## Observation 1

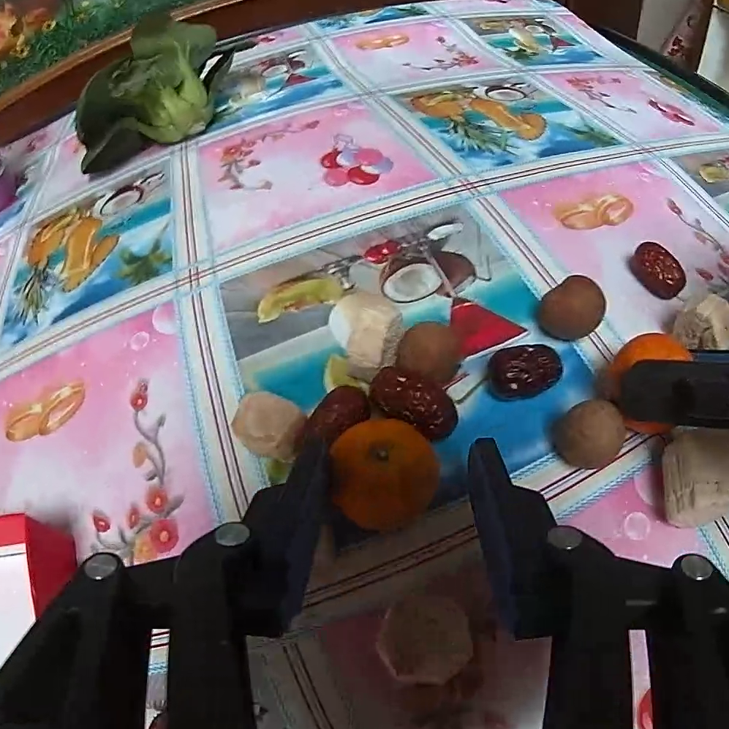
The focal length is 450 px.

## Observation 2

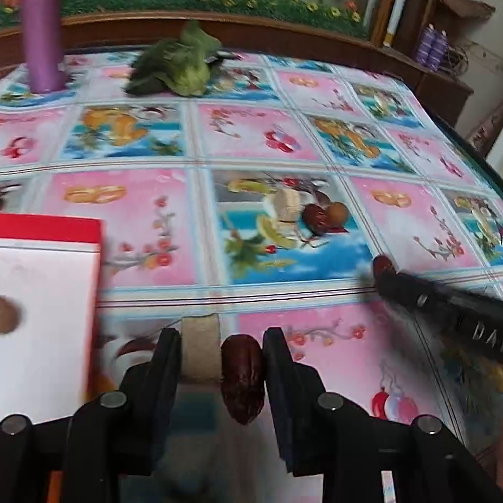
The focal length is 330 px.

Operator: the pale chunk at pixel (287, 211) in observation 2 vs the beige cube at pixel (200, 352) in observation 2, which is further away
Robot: Probably the pale chunk.
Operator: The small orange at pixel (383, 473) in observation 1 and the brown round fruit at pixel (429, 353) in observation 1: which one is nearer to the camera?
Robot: The closer one is the small orange.
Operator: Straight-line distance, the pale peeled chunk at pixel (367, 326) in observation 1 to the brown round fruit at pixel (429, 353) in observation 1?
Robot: ~2.2 centimeters
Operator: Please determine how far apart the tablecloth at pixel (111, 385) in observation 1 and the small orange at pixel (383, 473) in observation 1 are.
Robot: Close to 12.6 centimeters.
